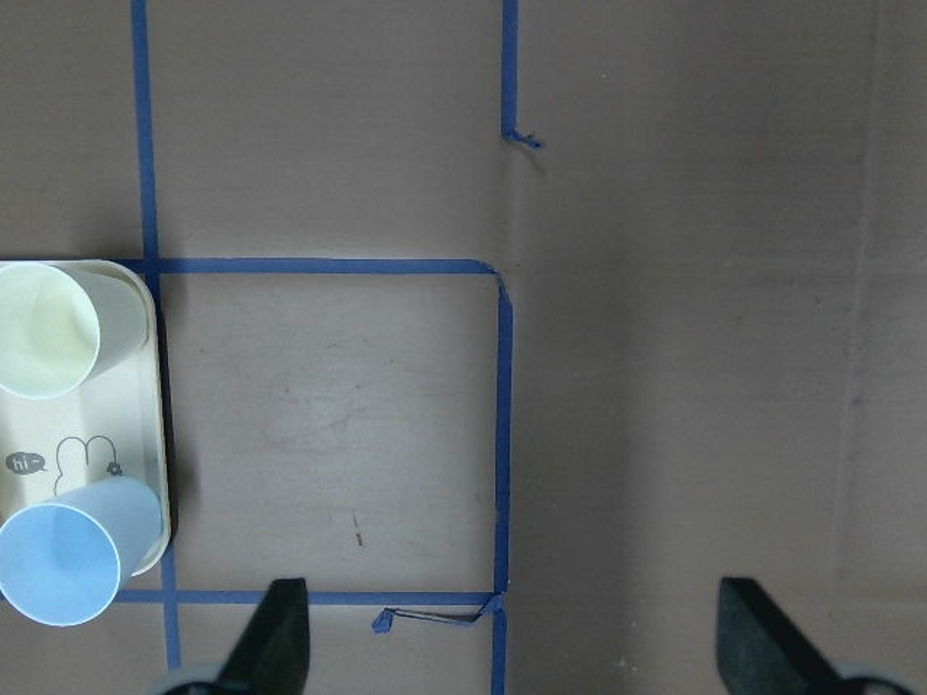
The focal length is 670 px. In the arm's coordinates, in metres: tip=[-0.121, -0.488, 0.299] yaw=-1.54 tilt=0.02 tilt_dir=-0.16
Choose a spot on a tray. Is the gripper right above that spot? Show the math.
Tray: at (89, 435)
Spot straight below the gripper: (486, 393)
Gap right in the picture: about -0.279 m
Gap up in the picture: about -0.025 m
Picture right, in the arm's axes = (cos(yaw), sin(yaw)) = (cos(-1.54), sin(-1.54)) = (0.031, -1.000)
Picture up, in the arm's axes = (-sin(yaw), cos(yaw)) = (1.000, 0.031)
Move = gap right * picture right + gap up * picture up = -0.279 * (0.031, -1.000) + (-0.025) * (1.000, 0.031) = (-0.034, 0.278) m
Target = tip + move = (-0.121, -0.488) + (-0.034, 0.278) = (-0.155, -0.210) m
Distance to move = sqrt((-0.034)^2 + 0.278^2) = 0.280 m
Lined up (within 0.02 m)? 0.280 >= 0.02, so no
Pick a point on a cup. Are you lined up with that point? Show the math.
Cup: at (73, 549)
Spot straight below the gripper: (486, 393)
Gap right in the picture: about -0.280 m
Gap up in the picture: about -0.097 m
Picture right, in the arm's axes = (cos(yaw), sin(yaw)) = (cos(-1.54), sin(-1.54)) = (0.031, -1.000)
Picture up, in the arm's axes = (-sin(yaw), cos(yaw)) = (1.000, 0.031)
Move = gap right * picture right + gap up * picture up = -0.280 * (0.031, -1.000) + (-0.097) * (1.000, 0.031) = (-0.106, 0.277) m
Target = tip + move = (-0.121, -0.488) + (-0.106, 0.277) = (-0.227, -0.211) m
Distance to move = sqrt((-0.106)^2 + 0.277^2) = 0.297 m
Lined up (within 0.02 m)? 0.297 >= 0.02, so no
